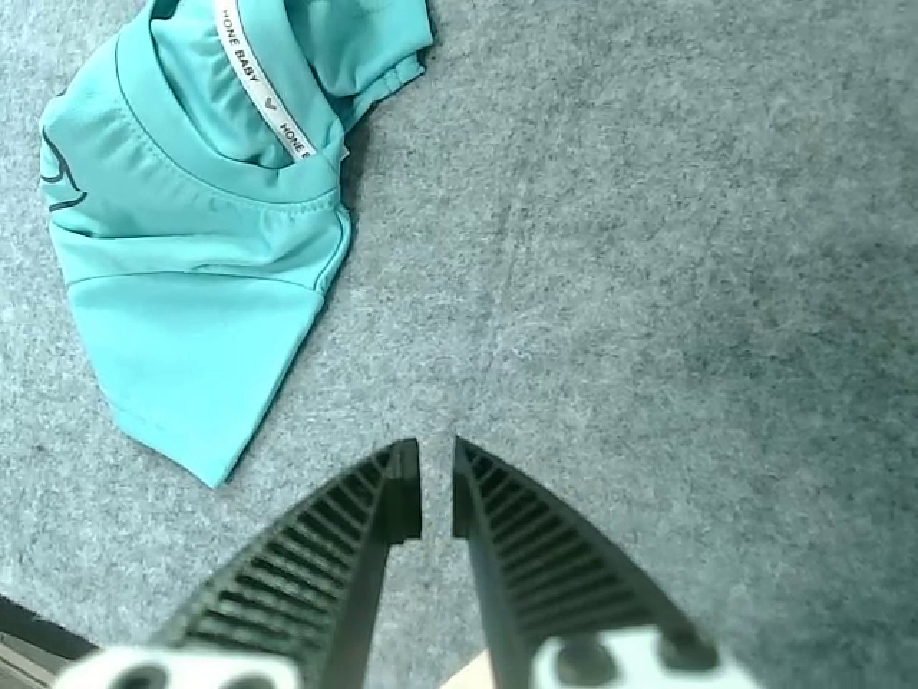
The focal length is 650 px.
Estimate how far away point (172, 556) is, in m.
0.307
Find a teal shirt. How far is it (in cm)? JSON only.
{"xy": [202, 287], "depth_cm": 30.8}
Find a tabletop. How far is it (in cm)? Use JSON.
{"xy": [689, 287], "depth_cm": 24.9}
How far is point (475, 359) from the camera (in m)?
0.271
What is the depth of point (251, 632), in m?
0.082
